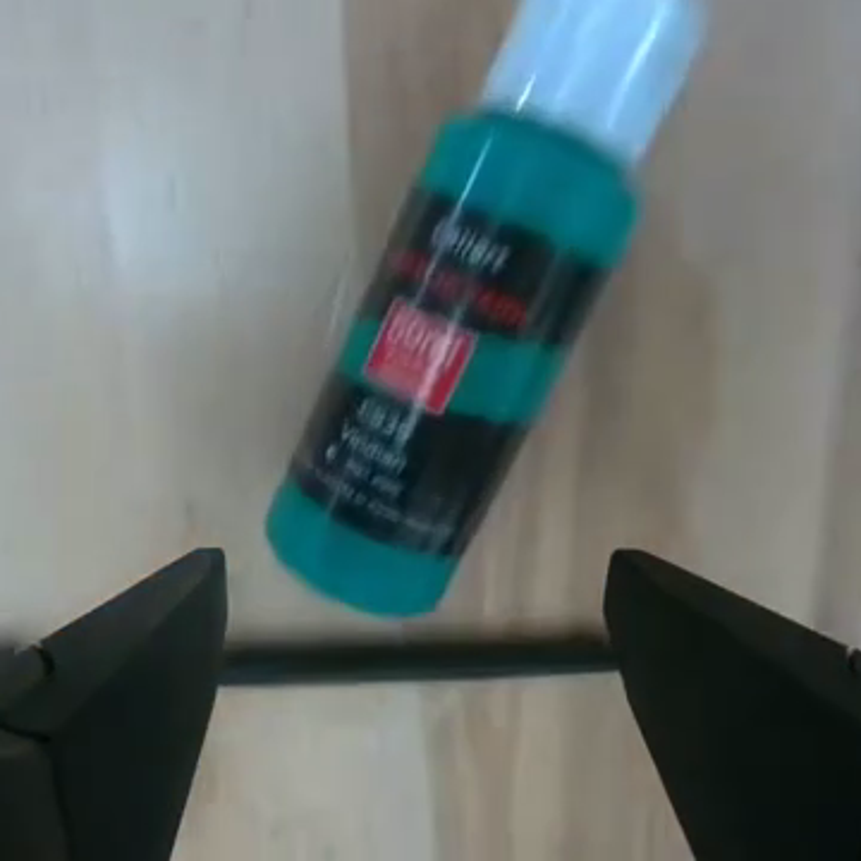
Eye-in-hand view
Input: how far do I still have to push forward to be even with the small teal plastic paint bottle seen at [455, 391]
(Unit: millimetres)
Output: Still 12 millimetres.
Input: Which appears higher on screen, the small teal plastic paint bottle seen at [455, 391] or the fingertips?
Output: The small teal plastic paint bottle seen at [455, 391] is higher in the 2D image.
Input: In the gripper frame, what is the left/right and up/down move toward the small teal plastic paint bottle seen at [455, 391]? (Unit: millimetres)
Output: Move the gripper 3 millimetres right and 23 millimetres up.
